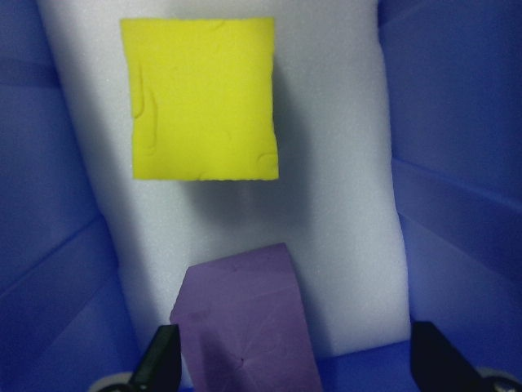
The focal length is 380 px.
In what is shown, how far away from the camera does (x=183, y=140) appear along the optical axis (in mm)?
148

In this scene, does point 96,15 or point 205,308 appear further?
point 96,15

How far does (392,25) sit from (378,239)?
4.60 inches

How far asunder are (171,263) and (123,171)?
0.059 metres

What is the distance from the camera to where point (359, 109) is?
0.682 ft

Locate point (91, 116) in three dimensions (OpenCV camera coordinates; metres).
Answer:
(-0.093, -0.043, 0.202)

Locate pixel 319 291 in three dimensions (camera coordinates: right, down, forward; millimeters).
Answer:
(34, 58, 231)

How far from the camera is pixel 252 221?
22.0 centimetres

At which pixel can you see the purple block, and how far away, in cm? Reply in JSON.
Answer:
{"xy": [245, 323], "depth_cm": 16.8}

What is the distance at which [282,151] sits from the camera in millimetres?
212

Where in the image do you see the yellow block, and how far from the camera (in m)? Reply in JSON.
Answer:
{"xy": [205, 98], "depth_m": 0.145}

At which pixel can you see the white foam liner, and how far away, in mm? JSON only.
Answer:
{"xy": [343, 205], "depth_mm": 220}

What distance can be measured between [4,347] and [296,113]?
0.164m

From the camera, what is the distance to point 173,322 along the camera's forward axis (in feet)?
0.551

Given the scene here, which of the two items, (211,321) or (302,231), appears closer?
(211,321)

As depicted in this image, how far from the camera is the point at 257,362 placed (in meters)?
0.172

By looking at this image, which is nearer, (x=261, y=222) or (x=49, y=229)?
(x=49, y=229)

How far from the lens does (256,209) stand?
21.8 cm

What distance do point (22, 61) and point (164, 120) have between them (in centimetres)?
8.2

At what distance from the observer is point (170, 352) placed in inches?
5.06
